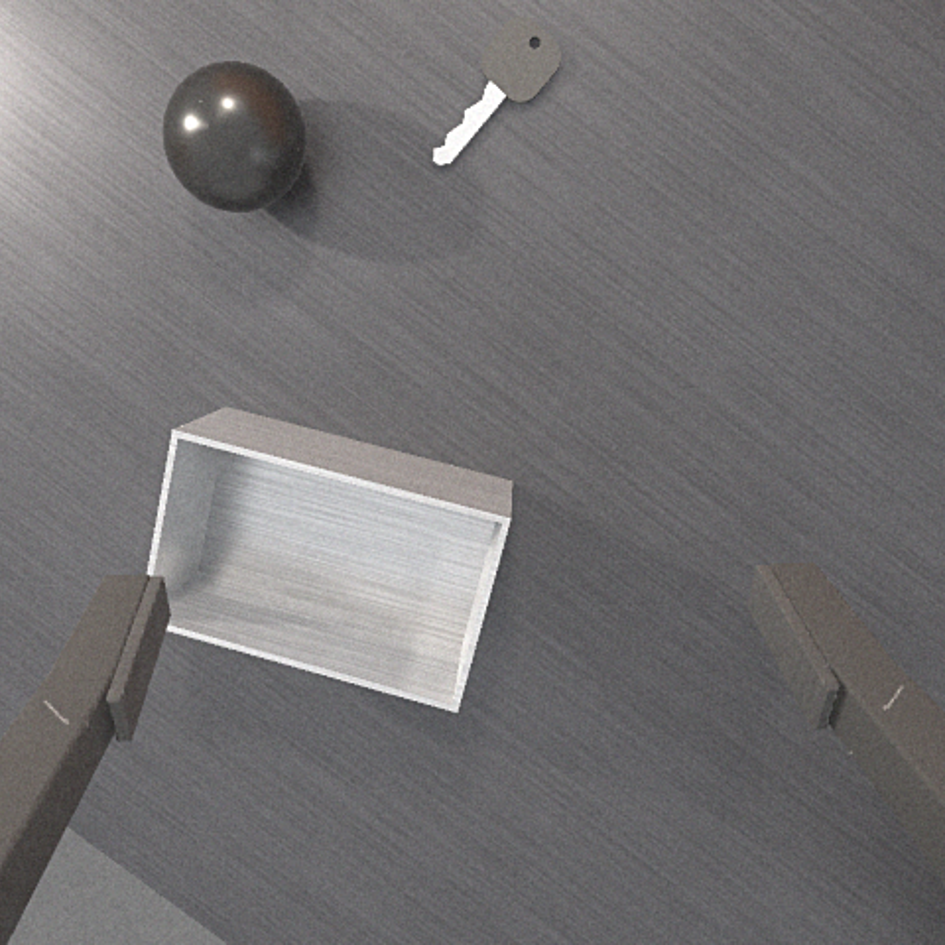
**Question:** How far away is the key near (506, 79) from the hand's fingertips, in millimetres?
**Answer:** approximately 226 millimetres

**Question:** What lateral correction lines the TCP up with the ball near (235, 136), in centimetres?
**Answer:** left by 6.1 centimetres

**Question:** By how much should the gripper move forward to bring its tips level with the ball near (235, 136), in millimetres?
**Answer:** approximately 180 millimetres

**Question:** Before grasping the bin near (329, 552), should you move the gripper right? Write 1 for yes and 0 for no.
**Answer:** 0

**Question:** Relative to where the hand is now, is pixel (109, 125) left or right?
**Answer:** left

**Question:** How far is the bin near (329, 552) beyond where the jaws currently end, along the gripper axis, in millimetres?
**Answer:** approximately 170 millimetres

